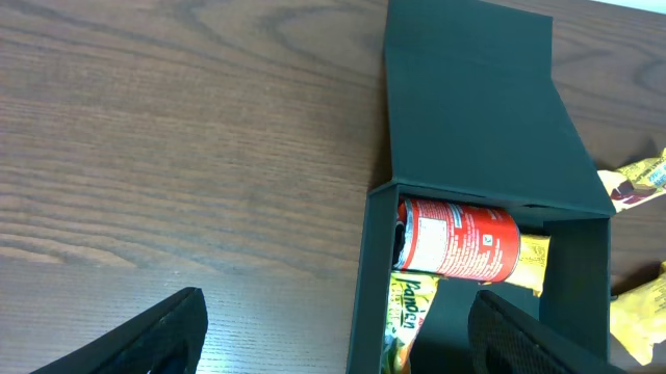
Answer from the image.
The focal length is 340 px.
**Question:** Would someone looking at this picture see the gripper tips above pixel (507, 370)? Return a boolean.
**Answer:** True

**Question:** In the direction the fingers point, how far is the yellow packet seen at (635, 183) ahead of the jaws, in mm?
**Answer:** 262 mm

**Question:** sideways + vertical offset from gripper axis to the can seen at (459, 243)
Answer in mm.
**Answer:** 100 mm to the right; 88 mm down

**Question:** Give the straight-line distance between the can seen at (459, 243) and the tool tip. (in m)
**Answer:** 0.204 m

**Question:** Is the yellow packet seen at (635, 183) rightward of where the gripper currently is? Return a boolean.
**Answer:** True

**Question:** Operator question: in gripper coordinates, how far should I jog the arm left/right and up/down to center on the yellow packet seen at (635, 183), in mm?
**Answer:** 329 mm to the right; 85 mm down

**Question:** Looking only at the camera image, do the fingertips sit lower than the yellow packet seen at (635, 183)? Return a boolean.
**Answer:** True

